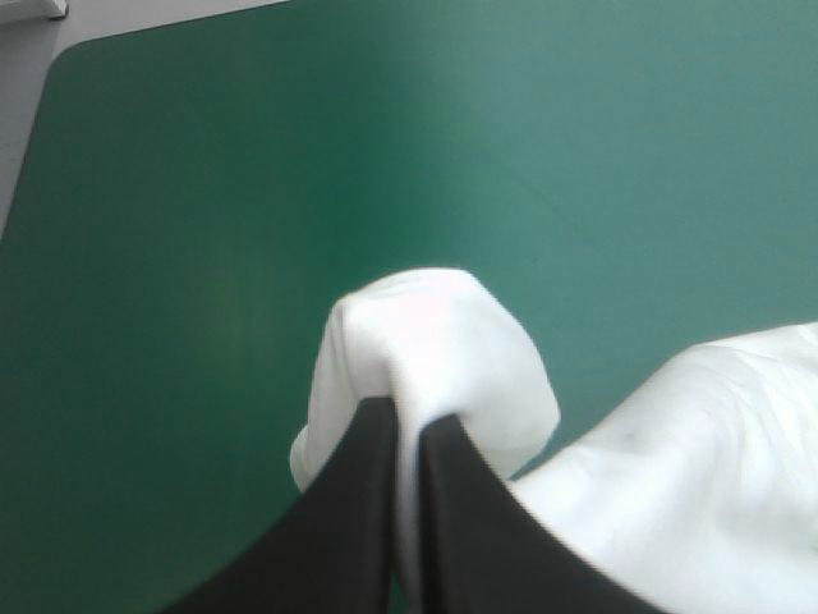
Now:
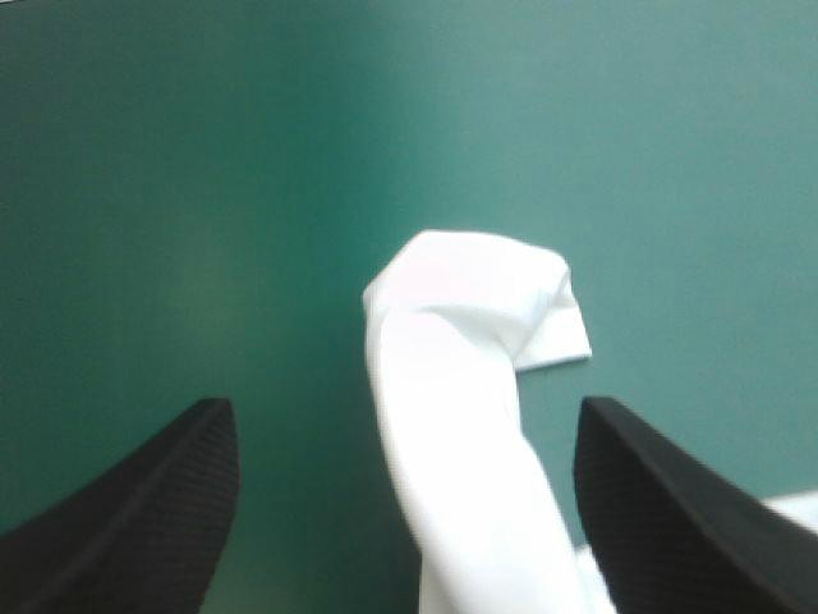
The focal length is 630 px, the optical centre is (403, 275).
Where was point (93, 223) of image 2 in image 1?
[223, 185]
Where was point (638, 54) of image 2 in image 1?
[604, 45]
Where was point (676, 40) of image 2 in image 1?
[632, 33]
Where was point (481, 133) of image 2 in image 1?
[493, 107]
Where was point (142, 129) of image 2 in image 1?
[250, 120]
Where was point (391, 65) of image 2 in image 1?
[426, 64]
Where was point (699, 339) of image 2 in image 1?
[647, 231]
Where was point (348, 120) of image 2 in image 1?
[397, 104]
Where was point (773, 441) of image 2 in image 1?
[697, 291]
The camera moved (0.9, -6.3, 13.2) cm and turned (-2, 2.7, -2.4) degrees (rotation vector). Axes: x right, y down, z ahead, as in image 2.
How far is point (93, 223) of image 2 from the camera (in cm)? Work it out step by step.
Match in image 1: (223, 185)
Lens distortion: small
Corrected for the turn = (223, 185) rotated by (2, -2.7, 2.4) degrees = (194, 153)
Disparity in x = 194 - 93 = 101 px
Pixels from centre = 194 - 403 = -209 px
Depth = (focal length * move right - pixels from centre * move ahead) / disparity = (630 * 0.9 - (-209) * 13.2) / 101 = (567 - (-2758.8)) / 101 = 3325.8 / 101 = 32.9 cm
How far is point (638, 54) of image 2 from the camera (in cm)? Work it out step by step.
Match in image 1: (604, 45)
Lens distortion: small
Corrected for the turn = (604, 45) rotated by (2, -2.7, 2.4) degrees = (584, 31)
Disparity in x = 584 - 638 = -54 px
Pixels from centre = 584 - 403 = 181 px
Depth = (focal length * move right - pixels from centre * move ahead) / disparity = (630 * 0.9 - 181 * 13.2) / (-54) = (567 - 2389.2) / (-54) = -1822.2 / (-54) = 33.7 cm
